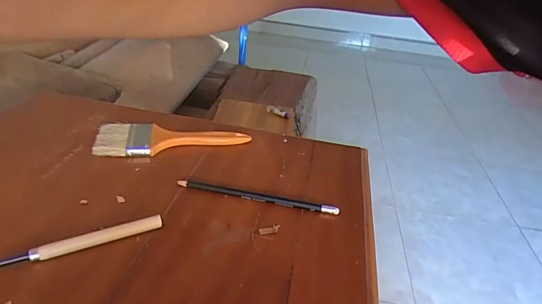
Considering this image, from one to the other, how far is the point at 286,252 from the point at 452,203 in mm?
1486

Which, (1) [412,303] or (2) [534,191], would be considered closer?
(1) [412,303]

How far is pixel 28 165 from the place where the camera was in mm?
430

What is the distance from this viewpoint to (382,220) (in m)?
1.495

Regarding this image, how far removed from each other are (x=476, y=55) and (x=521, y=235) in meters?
1.554

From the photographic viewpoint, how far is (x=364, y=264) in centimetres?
35.2

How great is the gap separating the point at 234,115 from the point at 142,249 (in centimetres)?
87.9

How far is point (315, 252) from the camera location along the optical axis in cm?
35.7

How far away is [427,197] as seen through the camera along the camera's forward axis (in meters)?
1.663

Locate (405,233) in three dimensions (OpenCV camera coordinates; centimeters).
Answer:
(50.1, 30.4, 142.7)

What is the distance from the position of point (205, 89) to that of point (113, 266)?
1122 mm

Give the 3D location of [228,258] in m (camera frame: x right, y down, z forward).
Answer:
(-0.038, 0.095, 0.338)

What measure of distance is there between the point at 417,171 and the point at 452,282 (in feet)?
2.159

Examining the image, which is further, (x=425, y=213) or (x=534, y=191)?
(x=534, y=191)

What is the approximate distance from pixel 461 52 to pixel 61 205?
0.379 metres

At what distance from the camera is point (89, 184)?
0.408 meters

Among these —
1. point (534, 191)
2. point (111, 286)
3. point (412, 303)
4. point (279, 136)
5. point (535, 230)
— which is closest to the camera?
point (111, 286)

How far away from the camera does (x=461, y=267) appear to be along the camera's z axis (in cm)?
130.2

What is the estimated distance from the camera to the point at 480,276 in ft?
4.197

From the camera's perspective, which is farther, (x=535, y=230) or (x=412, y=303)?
(x=535, y=230)

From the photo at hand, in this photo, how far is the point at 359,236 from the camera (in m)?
0.385

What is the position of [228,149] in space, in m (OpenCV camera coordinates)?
(-0.056, -0.004, 0.504)

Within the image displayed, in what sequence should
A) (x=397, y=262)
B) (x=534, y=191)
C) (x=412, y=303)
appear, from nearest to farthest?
(x=412, y=303)
(x=397, y=262)
(x=534, y=191)
